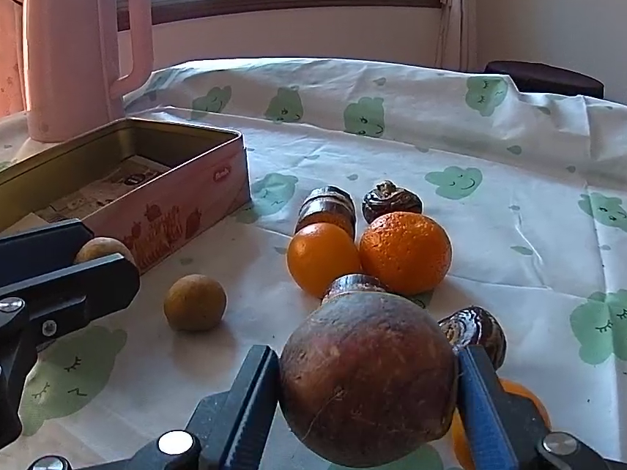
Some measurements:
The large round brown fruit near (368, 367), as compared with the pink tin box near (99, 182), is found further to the right in the image.
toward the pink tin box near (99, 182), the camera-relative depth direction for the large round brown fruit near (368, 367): farther
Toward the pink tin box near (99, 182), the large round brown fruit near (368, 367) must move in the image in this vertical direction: up.
